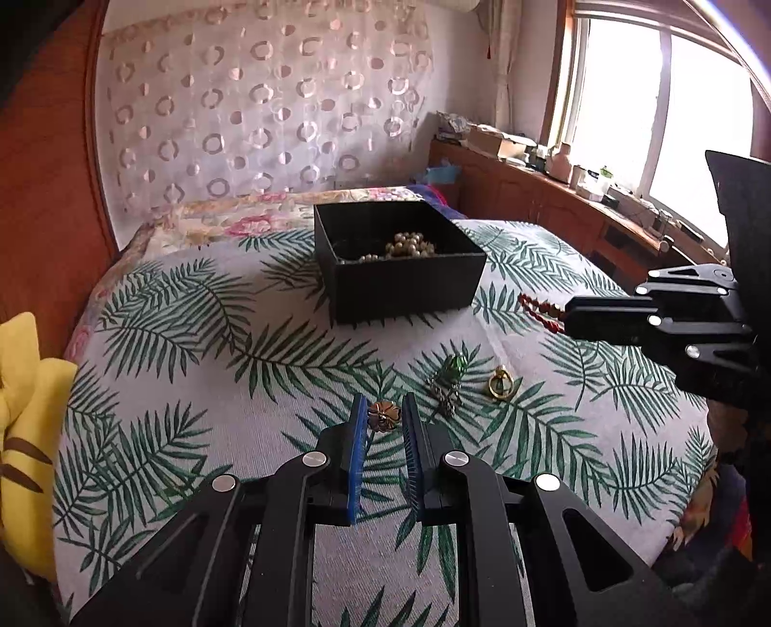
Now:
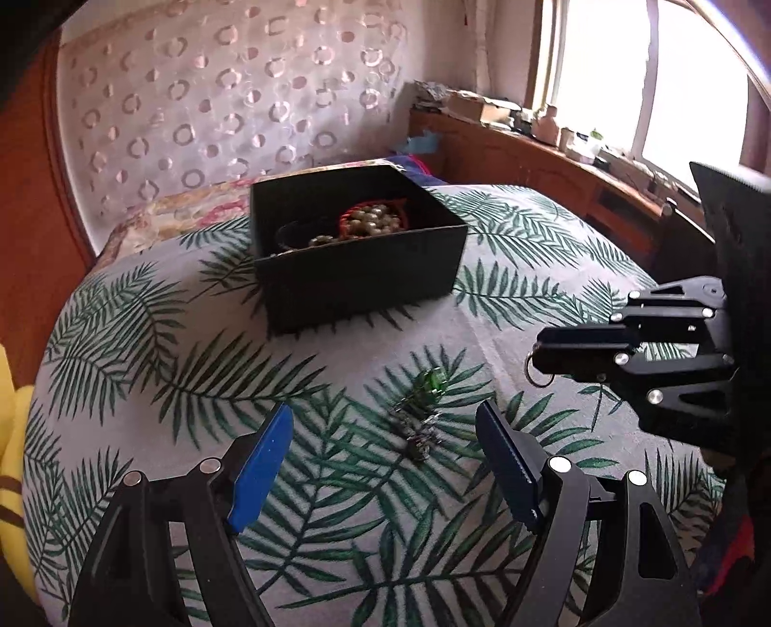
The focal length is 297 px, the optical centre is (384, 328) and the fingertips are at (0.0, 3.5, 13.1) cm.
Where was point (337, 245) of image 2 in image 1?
[396, 259]
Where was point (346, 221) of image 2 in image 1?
[391, 243]
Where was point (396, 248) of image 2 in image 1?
[434, 267]
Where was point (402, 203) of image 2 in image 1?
[435, 232]
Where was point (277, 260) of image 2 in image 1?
[346, 267]
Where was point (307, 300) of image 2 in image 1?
[367, 298]
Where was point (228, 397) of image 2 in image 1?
[299, 365]
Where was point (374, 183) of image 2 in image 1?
[414, 215]
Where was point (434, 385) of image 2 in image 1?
[459, 365]
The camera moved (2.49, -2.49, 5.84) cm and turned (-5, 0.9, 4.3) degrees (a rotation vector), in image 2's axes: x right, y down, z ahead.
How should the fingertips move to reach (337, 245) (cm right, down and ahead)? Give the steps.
In image 1: (396, 259)
Lens distortion: small
Without the rotation = (396, 259) rotated by (5, -0.9, -4.3) degrees = (385, 231)
Shift in x = 385 - 337 = 48 px
Pixels from centre = 385 - 384 = 1 px
Depth = (focal length · move right - pixels from centre · move ahead) / shift = (297 · 2.49 - 1 · 5.84) / 48 = (739.53 - 5.84) / 48 = 733.69 / 48 = 15.3 cm
Right of the camera = (x - centre x) · depth / focal length = (337 - 384) · 15.3 / 297 = -2.4 cm
Down from the camera = (y - centre y) · depth / focal length = (245 - 328) · 15.3 / 297 = -4.3 cm
Offset = (right, down, depth) - fingertips = (-2.4, -4.3, 15.3) - (0.0, 3.5, 13.1) = (-2.4, -7.8, 2.2) cm
Between the fingers? no
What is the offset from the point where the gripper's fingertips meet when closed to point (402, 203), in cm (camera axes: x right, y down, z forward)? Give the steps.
In image 1: (435, 232)
Lens distortion: too large to triangulate
Depth by eye ≈ 22.9 cm
Right of the camera ≈ 1.4 cm
Down from the camera ≈ -10.3 cm
Offset = (right, down, depth) - fingertips = (1.4, -10.3, 22.9) - (0.0, 3.5, 13.1) = (1.4, -13.8, 9.8) cm
Between the fingers? no
